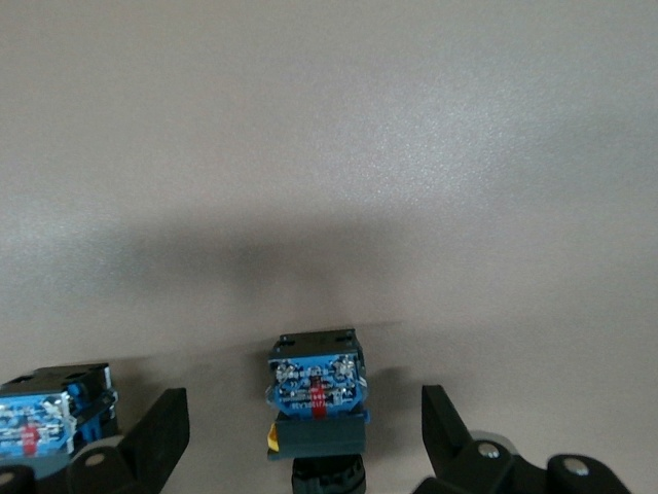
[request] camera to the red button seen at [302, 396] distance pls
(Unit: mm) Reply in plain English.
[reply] The camera is 145mm from the red button seen at [302, 396].
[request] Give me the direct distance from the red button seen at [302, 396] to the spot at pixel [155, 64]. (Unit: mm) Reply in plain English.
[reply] That's roughly 144mm.
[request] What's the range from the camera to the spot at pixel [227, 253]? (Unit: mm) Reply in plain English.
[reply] The spot at pixel [227, 253] sits about 170mm away.
